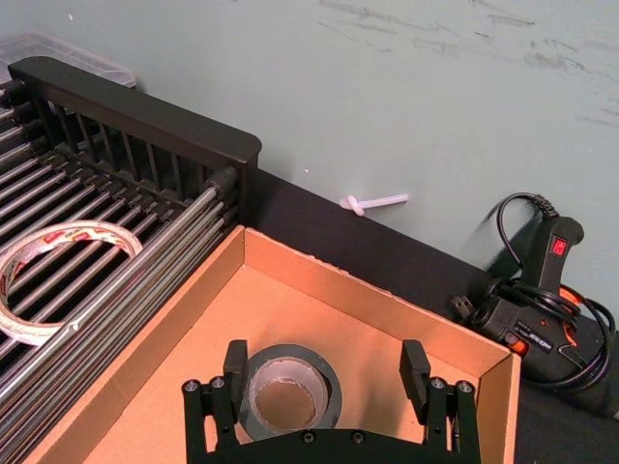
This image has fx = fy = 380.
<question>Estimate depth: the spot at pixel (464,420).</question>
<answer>5.6 in.</answer>
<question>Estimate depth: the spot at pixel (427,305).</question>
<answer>11.6 in.</answer>
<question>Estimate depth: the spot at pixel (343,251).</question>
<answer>12.8 in.</answer>
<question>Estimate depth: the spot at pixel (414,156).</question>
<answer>12.0 in.</answer>
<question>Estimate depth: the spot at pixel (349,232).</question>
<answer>13.5 in.</answer>
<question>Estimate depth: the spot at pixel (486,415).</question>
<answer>8.8 in.</answer>
